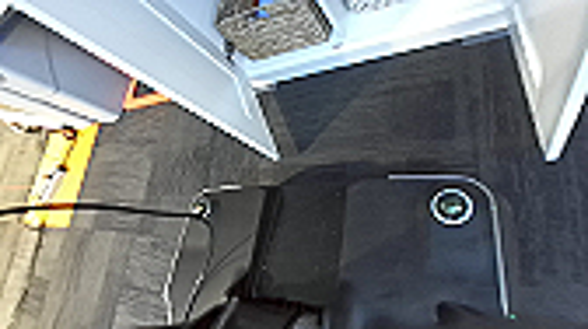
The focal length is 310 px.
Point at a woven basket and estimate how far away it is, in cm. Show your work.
Position in the image: (271, 26)
Edges: (218, 29), (330, 29)
Apparent size = 330 - 218 = 112 px
True size: about 35.8 cm
Depth = focal length * true size / apparent size = 310 * 35.8 / 112 = 99.1 cm
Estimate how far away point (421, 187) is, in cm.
51.7
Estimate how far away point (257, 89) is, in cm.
119.2
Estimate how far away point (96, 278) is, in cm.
133.0
